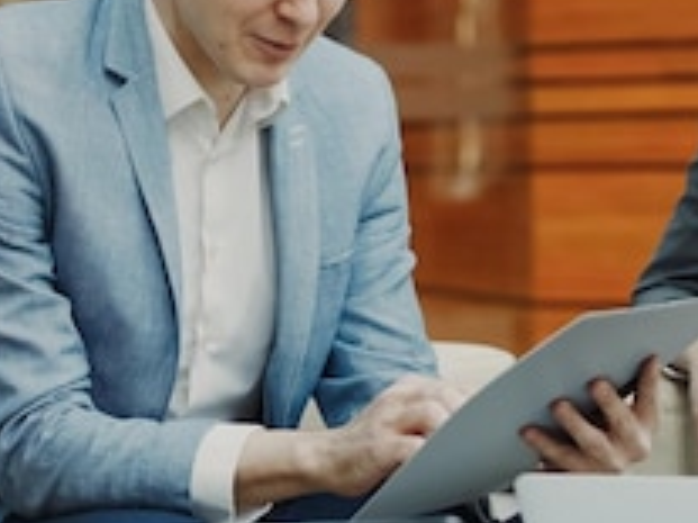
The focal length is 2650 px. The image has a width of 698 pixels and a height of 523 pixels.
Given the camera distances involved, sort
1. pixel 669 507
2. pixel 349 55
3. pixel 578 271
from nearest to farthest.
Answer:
pixel 669 507 → pixel 349 55 → pixel 578 271

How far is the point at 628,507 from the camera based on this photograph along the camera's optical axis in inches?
79.4

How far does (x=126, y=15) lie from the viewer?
263cm

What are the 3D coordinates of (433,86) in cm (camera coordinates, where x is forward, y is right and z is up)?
(708, 22, 47)

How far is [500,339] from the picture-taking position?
6925 millimetres

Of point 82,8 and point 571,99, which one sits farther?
point 571,99

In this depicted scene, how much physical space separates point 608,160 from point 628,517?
4752mm

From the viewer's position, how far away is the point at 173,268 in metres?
2.57

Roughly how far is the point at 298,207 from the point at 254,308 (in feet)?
0.36

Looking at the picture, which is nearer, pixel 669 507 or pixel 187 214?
pixel 669 507

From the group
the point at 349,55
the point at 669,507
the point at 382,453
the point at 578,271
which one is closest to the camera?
the point at 669,507

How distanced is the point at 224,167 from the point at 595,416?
511 millimetres

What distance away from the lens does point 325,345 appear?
2729 mm

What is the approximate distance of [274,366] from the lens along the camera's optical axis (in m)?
2.66

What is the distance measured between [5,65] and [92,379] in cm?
32

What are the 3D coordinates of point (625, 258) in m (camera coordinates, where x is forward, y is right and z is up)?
(6.70, 0.69, 0.01)

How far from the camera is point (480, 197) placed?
6.98 meters

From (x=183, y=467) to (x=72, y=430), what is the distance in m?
0.11

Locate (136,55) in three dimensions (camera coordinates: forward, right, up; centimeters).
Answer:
(261, -21, 20)

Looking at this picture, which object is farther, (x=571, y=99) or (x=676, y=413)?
(x=571, y=99)

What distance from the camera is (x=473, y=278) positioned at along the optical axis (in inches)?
275

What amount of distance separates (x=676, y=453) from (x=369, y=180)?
0.57 metres

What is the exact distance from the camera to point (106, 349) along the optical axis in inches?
101
